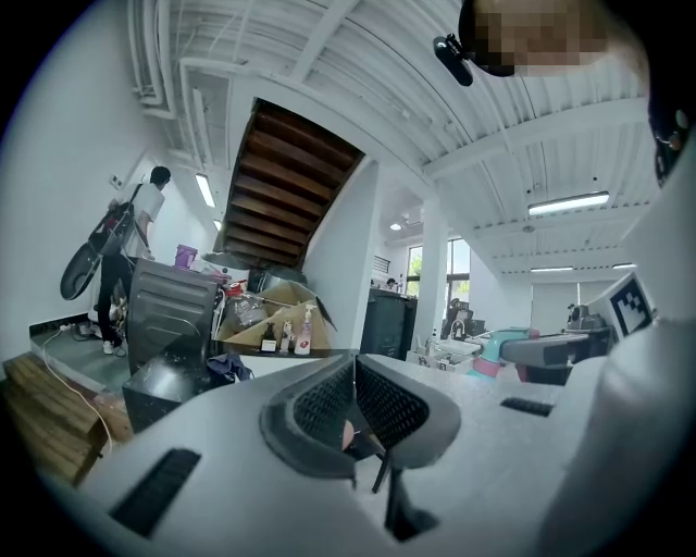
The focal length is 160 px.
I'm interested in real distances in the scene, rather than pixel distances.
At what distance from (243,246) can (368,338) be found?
2.250 metres

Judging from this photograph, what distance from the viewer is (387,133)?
1.313 meters

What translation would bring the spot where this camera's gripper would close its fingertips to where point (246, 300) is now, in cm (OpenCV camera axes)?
(-62.5, 9.6, 77.8)

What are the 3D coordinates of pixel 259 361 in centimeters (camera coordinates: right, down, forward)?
(-38.0, 36.5, 60.0)

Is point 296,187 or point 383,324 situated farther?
point 296,187

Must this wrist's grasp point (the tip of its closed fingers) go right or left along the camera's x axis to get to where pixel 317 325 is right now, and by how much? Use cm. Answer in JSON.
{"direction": "left", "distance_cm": 18.3}

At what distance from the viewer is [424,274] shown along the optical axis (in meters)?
1.776

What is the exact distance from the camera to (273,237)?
236.9 centimetres

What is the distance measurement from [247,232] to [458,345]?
3156 mm

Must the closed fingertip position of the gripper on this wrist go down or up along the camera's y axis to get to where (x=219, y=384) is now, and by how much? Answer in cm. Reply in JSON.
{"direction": "down", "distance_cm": 29.2}

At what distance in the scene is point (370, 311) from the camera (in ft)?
4.918

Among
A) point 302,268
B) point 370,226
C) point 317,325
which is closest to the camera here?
point 317,325

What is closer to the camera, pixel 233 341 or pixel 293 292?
pixel 233 341

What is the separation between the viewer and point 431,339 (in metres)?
1.421

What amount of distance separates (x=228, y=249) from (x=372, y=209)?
2176mm

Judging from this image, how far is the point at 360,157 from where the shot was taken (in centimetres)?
159.9

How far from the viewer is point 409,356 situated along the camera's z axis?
50.26 inches

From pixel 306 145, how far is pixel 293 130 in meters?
0.224

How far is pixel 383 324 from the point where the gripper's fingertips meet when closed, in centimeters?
149.4

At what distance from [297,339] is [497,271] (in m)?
6.017

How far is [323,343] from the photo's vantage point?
2.968 feet

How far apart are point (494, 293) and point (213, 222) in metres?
8.826

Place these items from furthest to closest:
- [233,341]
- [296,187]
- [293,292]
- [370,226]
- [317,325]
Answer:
[296,187]
[370,226]
[293,292]
[317,325]
[233,341]

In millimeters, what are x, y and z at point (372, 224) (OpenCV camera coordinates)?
(212, -466, 1439)

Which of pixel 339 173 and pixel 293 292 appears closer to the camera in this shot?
pixel 293 292

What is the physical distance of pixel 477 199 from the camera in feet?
6.466

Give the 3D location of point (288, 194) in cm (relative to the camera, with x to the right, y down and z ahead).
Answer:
(-75.4, -102.5, 186.2)
